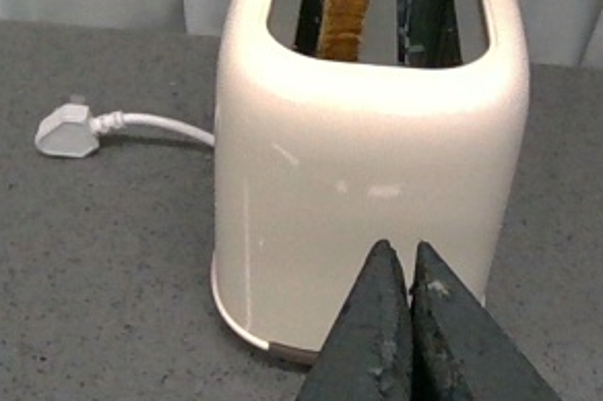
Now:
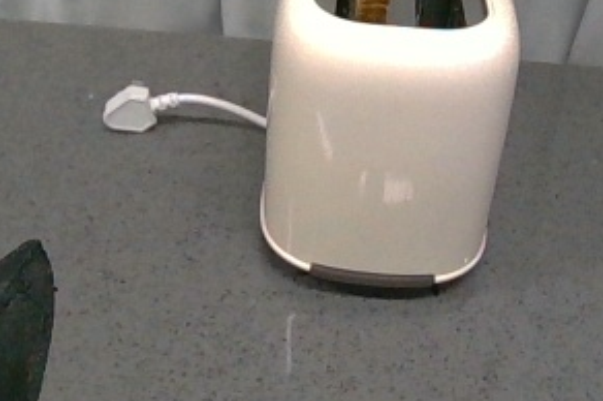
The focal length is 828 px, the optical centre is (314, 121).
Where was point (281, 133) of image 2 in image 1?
[230, 189]
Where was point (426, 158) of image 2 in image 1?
[409, 225]
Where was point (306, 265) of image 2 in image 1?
[264, 344]
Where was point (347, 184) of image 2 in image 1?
[311, 255]
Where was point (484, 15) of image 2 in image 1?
[484, 43]
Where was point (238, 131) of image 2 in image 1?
[195, 155]
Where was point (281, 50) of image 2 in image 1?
[227, 90]
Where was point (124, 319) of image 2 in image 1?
out of view
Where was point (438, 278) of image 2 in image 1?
hidden
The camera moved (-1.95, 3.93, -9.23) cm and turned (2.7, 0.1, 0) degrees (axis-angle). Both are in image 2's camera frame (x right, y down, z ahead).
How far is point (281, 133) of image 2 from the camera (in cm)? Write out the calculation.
In image 1: (230, 189)
Lens distortion: small
With the camera's turn undone = (230, 189) rotated by (-2.7, -0.1, 0) degrees = (228, 228)
Parallax in y = 228 - 133 = 95 px
Pixels from centre = 228 - 121 = 107 px
Depth = (focal length * move down - pixels from centre * move ahead) / parallax = (828 * 3.93 - 107 * (-9.23)) / 95 = (3254.04 - (-987.61)) / 95 = 4241.65 / 95 = 44.6 cm
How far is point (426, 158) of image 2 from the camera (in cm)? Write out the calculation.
In image 1: (409, 225)
Lens distortion: small
With the camera's turn undone = (409, 225) rotated by (-2.7, -0.1, 0) degrees = (408, 265)
Parallax in y = 265 - 158 = 107 px
Pixels from centre = 265 - 121 = 144 px
Depth = (focal length * move down - pixels from centre * move ahead) / parallax = (828 * 3.93 - 144 * (-9.23)) / 107 = (3254.04 - (-1329.12)) / 107 = 4583.16 / 107 = 42.8 cm
